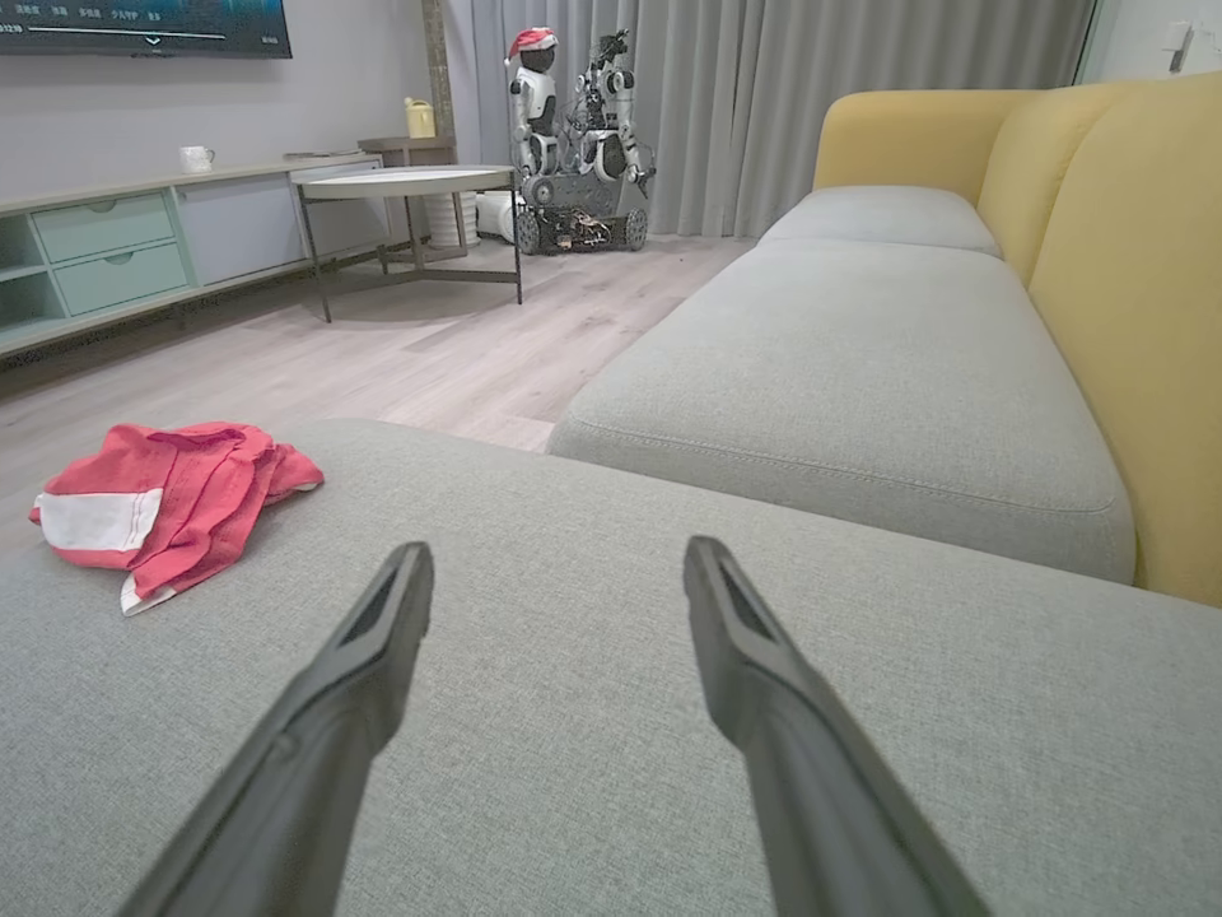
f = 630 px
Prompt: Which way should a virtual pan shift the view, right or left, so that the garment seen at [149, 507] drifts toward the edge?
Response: Right.

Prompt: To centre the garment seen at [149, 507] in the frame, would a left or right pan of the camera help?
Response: Left.

